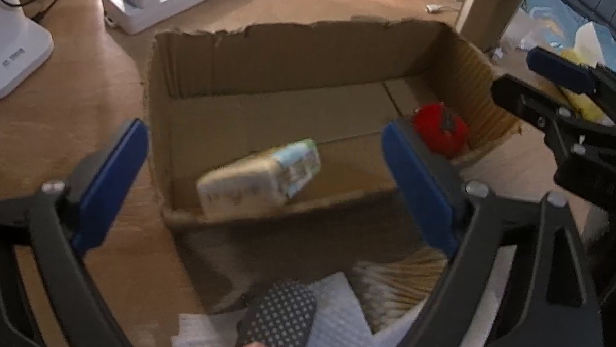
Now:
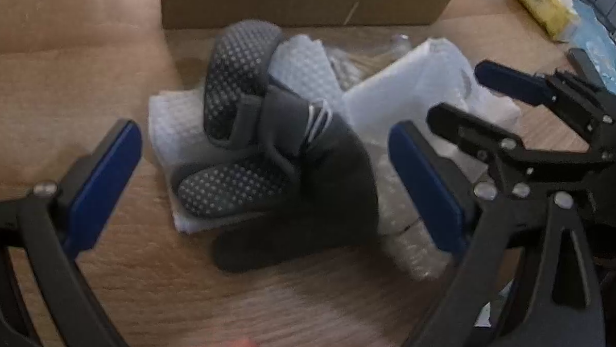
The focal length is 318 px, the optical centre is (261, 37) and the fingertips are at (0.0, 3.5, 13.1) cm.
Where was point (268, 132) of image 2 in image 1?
out of view
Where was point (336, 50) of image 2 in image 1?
[371, 269]
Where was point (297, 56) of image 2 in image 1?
[331, 317]
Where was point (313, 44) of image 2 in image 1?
[348, 304]
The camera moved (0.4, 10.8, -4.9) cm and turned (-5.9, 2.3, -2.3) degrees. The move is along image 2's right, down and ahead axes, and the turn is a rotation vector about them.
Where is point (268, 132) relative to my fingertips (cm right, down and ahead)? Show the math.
In image 1: out of view, so can't triangulate
Depth ≈ 12.2 cm
Right of the camera ≈ 0.3 cm
Down from the camera ≈ 3.8 cm
From the fingertips = (right, down, depth) - fingertips = (0.3, 3.8, 12.2) - (0.0, 3.5, 13.1) = (0.3, 0.3, -0.9) cm
Would closing now pinch that exact spot? yes
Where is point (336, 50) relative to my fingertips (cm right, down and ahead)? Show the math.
In image 1: (371, 269)
Lens distortion: too large to triangulate
Depth ≈ 19.8 cm
Right of the camera = (x - centre x) × depth / focal length = (336 - 261) × 19.8 / 318 = 4.7 cm
Down from the camera = (y - centre y) × depth / focal length = (50 - 37) × 19.8 / 318 = 0.8 cm
From the fingertips = (right, down, depth) - fingertips = (4.7, 0.8, 19.8) - (0.0, 3.5, 13.1) = (4.7, -2.7, 6.7) cm
Would closing now pinch that exact spot? no
